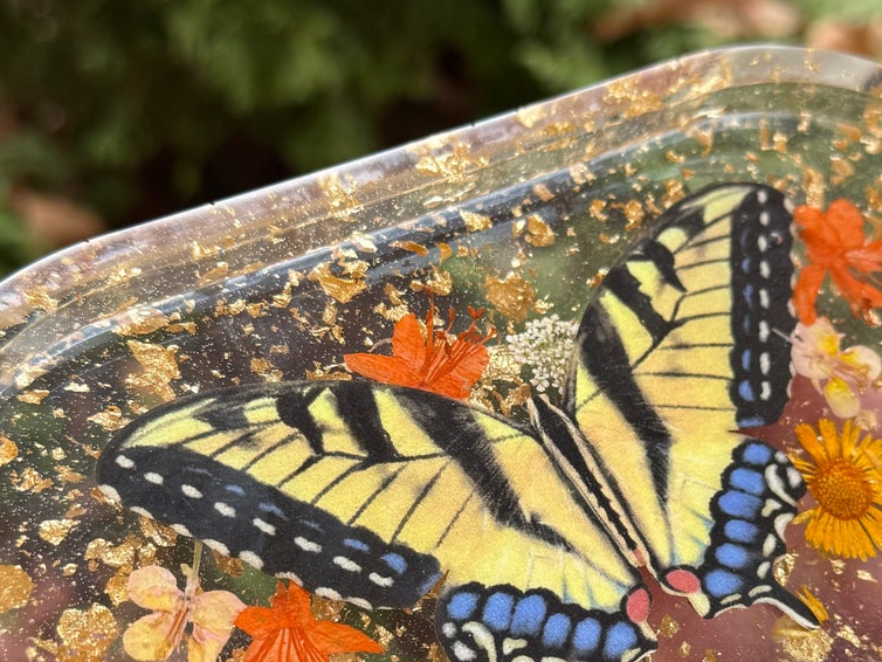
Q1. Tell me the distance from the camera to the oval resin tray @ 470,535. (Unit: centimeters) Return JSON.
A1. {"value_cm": 22.9}

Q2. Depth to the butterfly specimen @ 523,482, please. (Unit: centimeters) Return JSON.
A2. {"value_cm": 23.1}

